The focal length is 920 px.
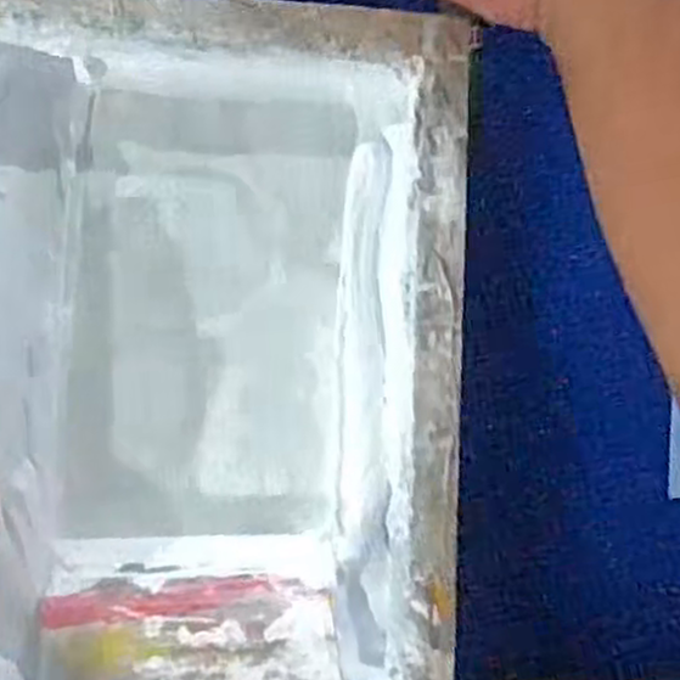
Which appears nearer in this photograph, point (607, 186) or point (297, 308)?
point (607, 186)

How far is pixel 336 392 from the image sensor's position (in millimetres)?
457

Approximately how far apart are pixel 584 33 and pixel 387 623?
28.3 cm

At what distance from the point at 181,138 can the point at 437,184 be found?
0.411ft

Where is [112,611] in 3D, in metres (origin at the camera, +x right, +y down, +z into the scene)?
(-0.100, 0.118, 0.406)

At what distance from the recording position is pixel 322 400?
456 mm

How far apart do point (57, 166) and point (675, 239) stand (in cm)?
27.5

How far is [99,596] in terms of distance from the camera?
41.0 cm

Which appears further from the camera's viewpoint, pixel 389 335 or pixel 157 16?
pixel 389 335

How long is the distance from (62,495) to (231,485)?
0.079 metres

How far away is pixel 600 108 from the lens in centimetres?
37.8

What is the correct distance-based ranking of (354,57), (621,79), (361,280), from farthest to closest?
(361,280)
(354,57)
(621,79)

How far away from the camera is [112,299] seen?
43.5 cm

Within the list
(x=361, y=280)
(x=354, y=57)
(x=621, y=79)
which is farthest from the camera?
(x=361, y=280)

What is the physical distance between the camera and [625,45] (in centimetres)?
36.2

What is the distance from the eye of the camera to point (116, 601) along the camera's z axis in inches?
16.12

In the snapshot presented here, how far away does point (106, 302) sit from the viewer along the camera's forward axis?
1.427 ft

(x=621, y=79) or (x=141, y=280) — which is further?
(x=141, y=280)

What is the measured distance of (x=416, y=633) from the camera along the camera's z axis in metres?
0.425

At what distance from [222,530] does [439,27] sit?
259mm

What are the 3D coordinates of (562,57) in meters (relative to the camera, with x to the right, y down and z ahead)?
(0.095, -0.121, 0.391)

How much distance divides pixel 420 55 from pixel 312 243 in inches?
4.07

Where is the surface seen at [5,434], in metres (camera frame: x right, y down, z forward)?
(-0.154, 0.043, 0.422)
